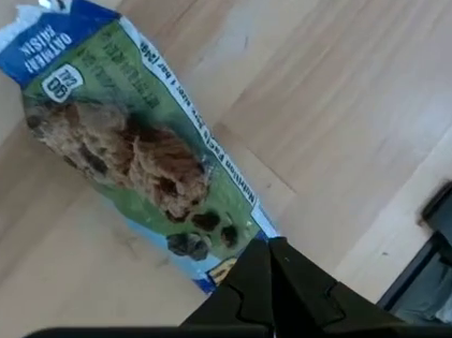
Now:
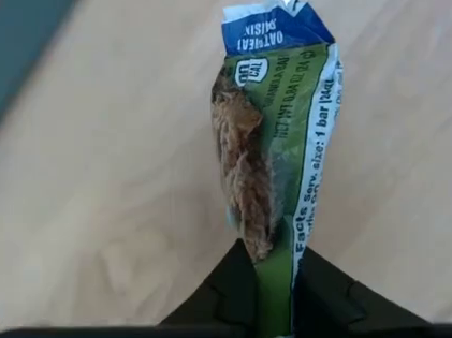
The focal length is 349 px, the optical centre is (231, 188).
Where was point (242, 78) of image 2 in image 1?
moved
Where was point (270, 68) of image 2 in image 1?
moved
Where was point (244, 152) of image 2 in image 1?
moved
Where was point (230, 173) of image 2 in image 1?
moved
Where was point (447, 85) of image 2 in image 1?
out of view
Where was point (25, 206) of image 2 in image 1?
out of view
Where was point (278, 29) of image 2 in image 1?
moved
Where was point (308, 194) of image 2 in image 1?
moved
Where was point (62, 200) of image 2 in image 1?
out of view
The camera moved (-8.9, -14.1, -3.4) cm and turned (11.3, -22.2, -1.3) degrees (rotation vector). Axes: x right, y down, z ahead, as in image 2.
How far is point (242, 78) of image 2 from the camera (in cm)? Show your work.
Same point in image 1: it moved, so can't triangulate
Estimated depth: about 8.3 cm
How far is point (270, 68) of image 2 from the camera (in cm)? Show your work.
Same point in image 1: it moved, so can't triangulate
Estimated depth: about 8.2 cm
